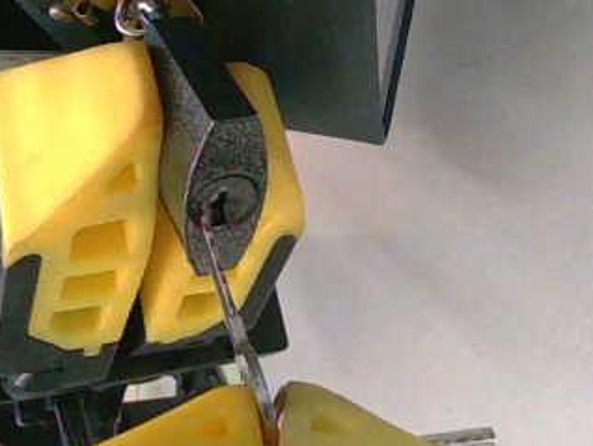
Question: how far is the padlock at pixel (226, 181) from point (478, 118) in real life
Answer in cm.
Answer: 12.9 cm.

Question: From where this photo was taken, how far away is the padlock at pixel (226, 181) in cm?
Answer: 11.4 cm.

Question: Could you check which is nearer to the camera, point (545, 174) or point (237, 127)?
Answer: Point (237, 127).

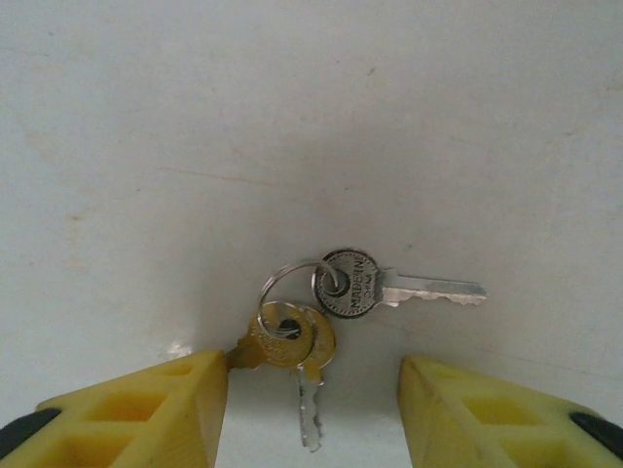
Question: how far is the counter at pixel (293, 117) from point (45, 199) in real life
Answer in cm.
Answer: 6.6 cm.

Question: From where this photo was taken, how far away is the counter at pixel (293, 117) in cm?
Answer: 8.6 cm.

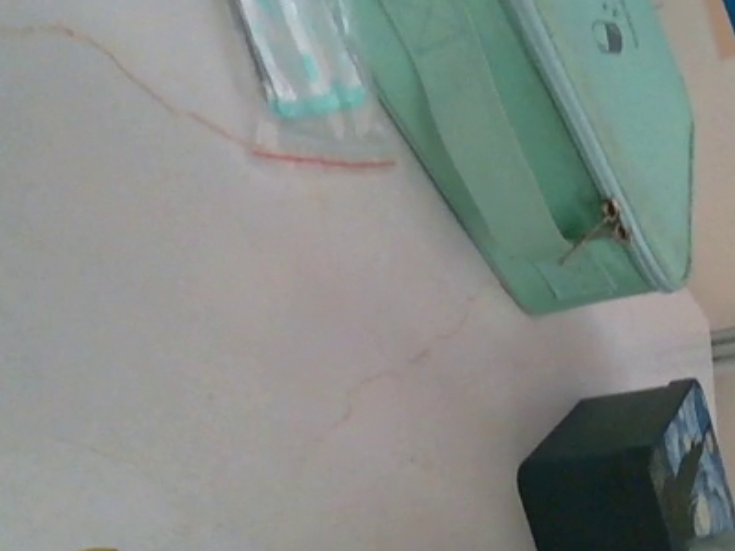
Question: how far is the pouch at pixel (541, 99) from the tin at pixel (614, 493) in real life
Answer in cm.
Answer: 19.0 cm.

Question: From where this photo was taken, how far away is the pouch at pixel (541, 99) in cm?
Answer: 31.7 cm.

